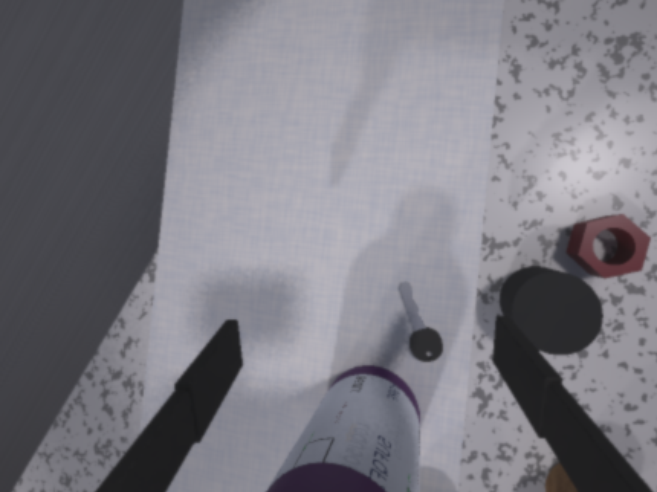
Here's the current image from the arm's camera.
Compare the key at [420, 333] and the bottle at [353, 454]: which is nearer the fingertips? The bottle
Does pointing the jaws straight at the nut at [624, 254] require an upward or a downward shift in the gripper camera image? Up
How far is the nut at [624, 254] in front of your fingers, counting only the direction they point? Approximately 63 millimeters
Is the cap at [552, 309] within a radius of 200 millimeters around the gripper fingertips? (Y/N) Y
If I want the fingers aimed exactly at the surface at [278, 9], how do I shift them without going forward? Left 63 millimeters, up 171 millimeters
